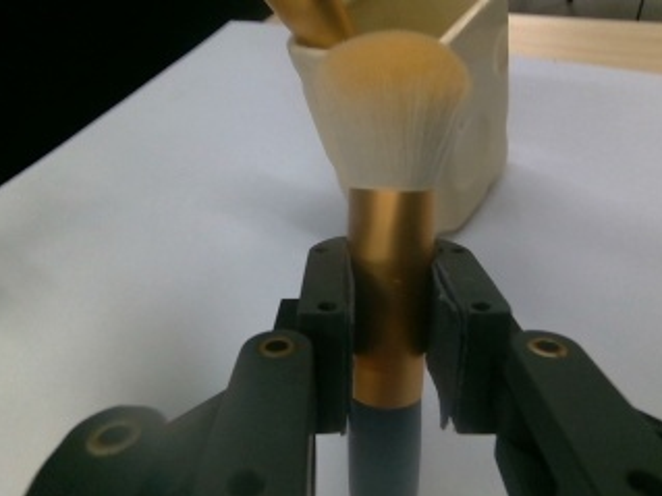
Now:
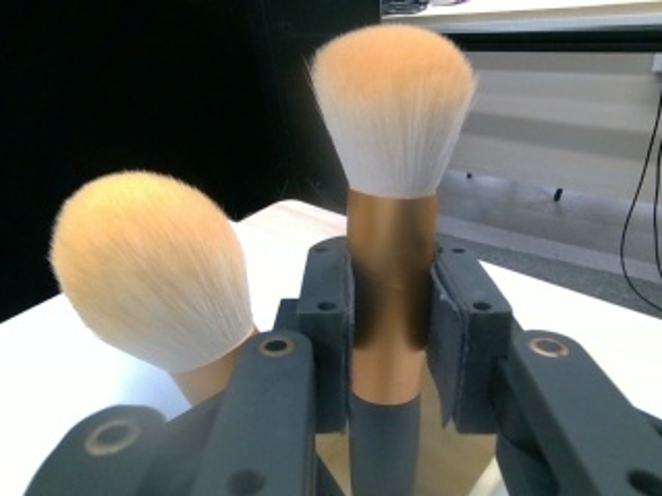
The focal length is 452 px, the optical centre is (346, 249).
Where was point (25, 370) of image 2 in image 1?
[117, 150]
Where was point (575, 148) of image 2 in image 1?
out of view
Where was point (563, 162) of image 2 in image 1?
out of view
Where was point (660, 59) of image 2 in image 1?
out of view
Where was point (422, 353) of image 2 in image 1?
on the gripper
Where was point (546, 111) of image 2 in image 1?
out of view
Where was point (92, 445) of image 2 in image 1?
on the gripper
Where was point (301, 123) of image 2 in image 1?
out of view
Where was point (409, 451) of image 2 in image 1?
on the gripper
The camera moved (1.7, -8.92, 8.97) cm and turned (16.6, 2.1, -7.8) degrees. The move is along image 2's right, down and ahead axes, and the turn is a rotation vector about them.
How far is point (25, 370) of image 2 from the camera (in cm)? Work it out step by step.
Match in image 1: (117, 150)
Lens distortion: small
Without the rotation = (117, 150) rotated by (-16.6, -2.1, 7.8) degrees = (110, 251)
Parallax in y = 251 − 370 = -119 px
Pixels from centre = 251 − 249 = 2 px
Depth = (focal length × move down − pixels from centre × move ahead) / parallax = (452 × (-8.92) − 2 × 8.97) / (-119) = (-4031.84 − 17.94) / (-119) = -4049.78 / (-119) = 34.0 cm
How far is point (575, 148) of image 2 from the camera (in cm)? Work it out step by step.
Match in image 1: out of view, so can't triangulate
Depth by eye ≈ 124.8 cm
